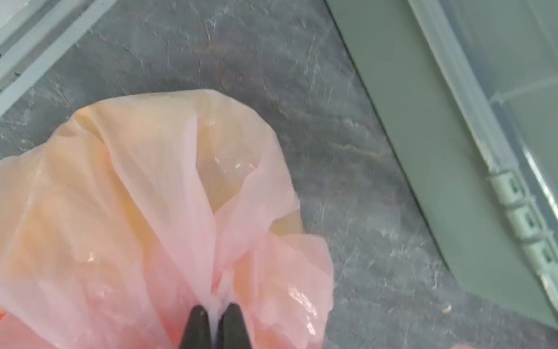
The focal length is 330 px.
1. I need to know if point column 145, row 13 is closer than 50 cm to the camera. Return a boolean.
True
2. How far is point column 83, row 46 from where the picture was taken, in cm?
25.0 cm
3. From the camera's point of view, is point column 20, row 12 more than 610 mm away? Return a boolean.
False
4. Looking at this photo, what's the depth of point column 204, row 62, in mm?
283 mm
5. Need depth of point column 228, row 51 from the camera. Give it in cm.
29.1 cm
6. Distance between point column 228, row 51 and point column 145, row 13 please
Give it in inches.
3.2 in
